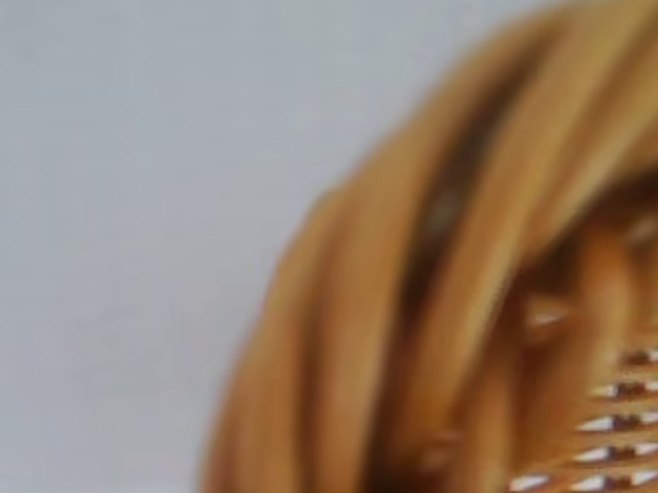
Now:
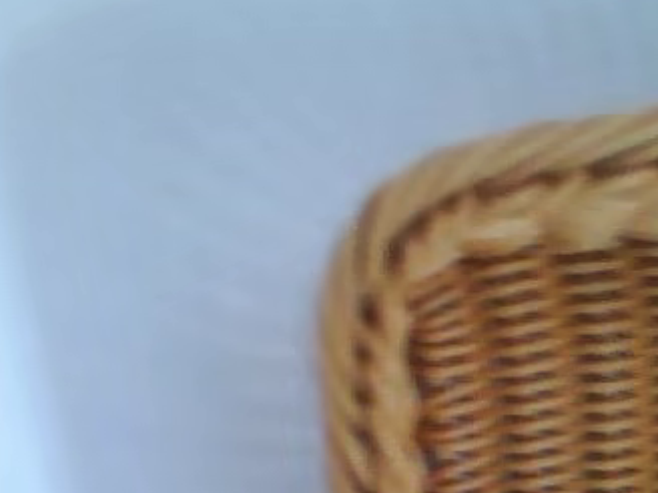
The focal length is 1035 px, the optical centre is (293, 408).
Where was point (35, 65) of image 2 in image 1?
out of view
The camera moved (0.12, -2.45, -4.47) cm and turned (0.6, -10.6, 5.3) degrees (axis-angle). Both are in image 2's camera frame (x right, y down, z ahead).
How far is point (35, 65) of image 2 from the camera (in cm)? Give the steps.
Match in image 1: out of view, so can't triangulate
Estimated depth ≈ 24.5 cm
